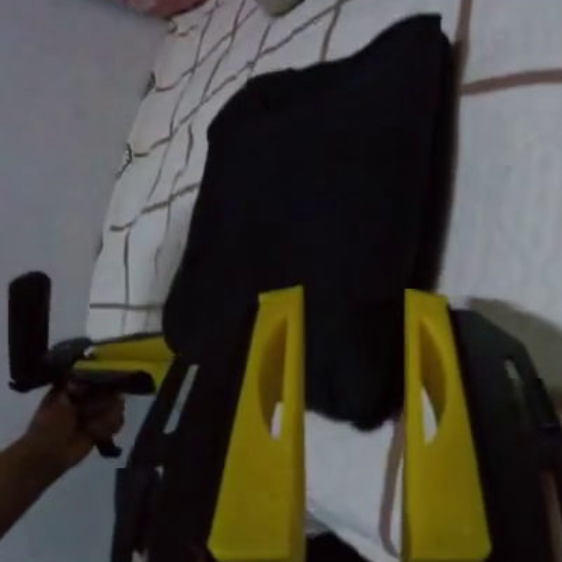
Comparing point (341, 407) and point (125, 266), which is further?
point (125, 266)

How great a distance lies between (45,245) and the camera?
40.64 inches

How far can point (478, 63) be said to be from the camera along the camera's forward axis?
27.3 cm

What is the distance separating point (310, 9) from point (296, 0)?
0.213ft

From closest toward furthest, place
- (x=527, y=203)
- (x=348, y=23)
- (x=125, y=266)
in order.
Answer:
(x=527, y=203), (x=348, y=23), (x=125, y=266)

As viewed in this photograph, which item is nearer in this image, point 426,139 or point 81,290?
point 426,139

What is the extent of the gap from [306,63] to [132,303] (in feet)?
2.016

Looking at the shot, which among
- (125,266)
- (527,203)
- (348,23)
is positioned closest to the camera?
(527,203)

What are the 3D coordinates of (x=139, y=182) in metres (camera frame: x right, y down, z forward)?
(-0.377, -0.263, 1.015)

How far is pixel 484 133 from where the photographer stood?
25.8cm

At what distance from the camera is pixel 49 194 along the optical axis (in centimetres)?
103.5

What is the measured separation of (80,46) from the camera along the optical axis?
104.1cm

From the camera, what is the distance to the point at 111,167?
3.740 feet

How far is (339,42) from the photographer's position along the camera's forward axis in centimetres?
44.7

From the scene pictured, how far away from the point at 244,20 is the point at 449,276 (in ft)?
2.696

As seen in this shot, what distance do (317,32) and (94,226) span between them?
0.871 metres

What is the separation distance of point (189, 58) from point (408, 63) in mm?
973

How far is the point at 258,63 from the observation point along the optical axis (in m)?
0.633

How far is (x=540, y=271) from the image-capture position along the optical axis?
20.5cm

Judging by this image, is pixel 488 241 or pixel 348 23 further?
pixel 348 23

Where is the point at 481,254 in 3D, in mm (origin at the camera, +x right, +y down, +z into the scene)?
(134, -22, 243)

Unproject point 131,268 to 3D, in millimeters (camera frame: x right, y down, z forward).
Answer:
(-355, -37, 910)

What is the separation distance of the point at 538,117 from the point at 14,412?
125.9cm
